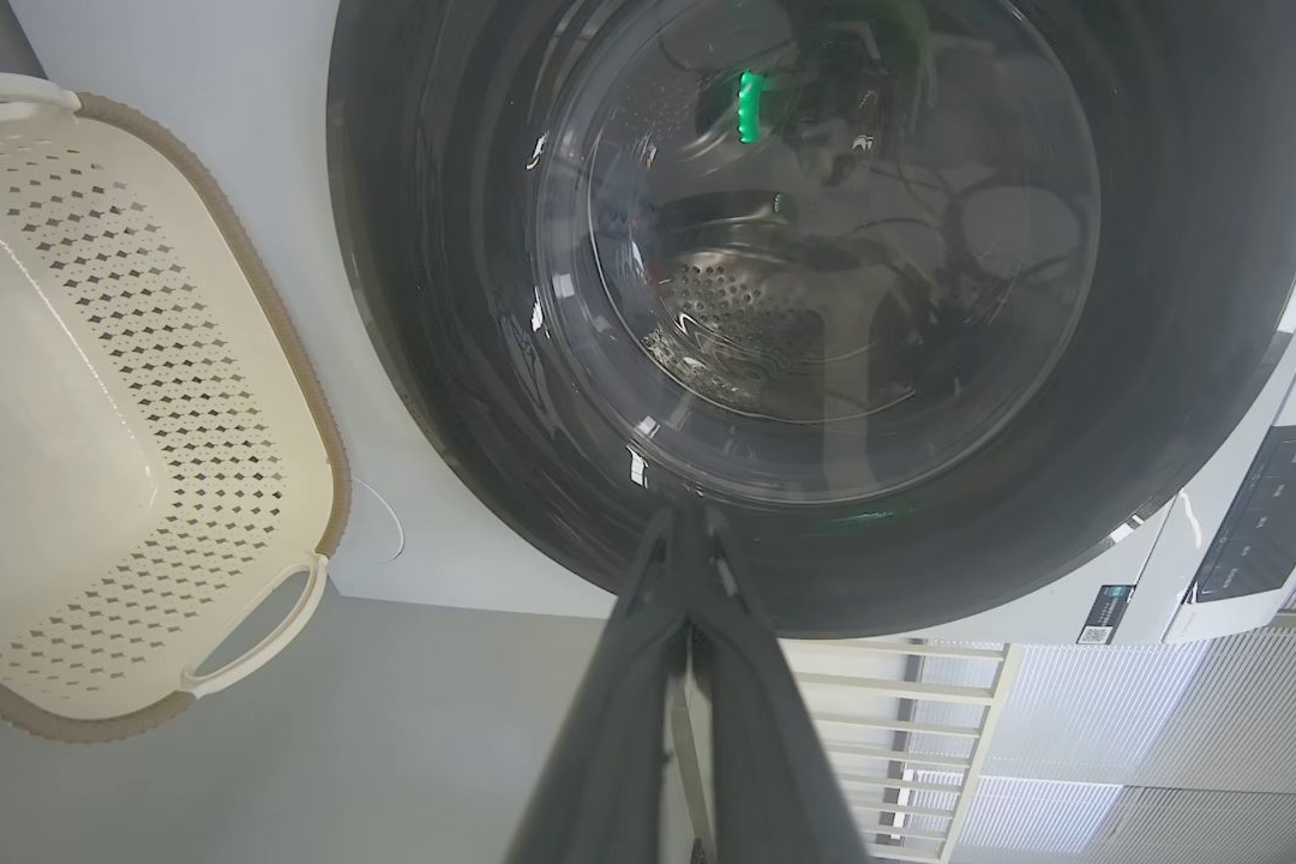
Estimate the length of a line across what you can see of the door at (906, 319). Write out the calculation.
Real size: about 44.0 cm
Edge pixels: (369, 319), (1278, 319)
Size in pixels = 1278 - 369 = 909 px
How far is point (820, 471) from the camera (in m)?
0.37
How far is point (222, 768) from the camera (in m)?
0.43
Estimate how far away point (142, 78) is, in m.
0.30
